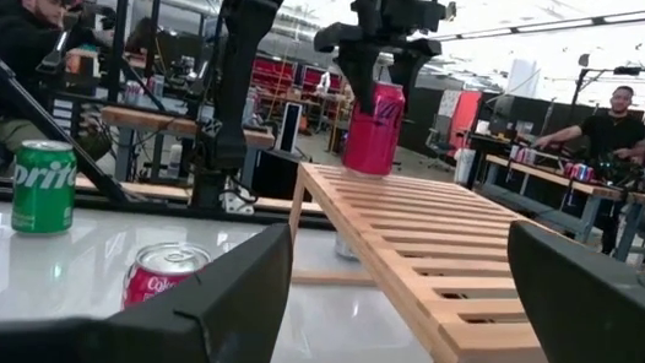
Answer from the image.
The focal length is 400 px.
### Pushing the canned beverage at column 168, row 263 over toward the green can at column 45, row 161: left or right, camera view?
left

### Which way, left or right in the camera's view, would the green can at column 45, row 161 move if kicked on the side turned toward the canned beverage at column 168, row 263?
left

### With +z pointing forward from the camera, does the green can at column 45, row 161 have the greater z coordinate compared with the canned beverage at column 168, row 263?
yes

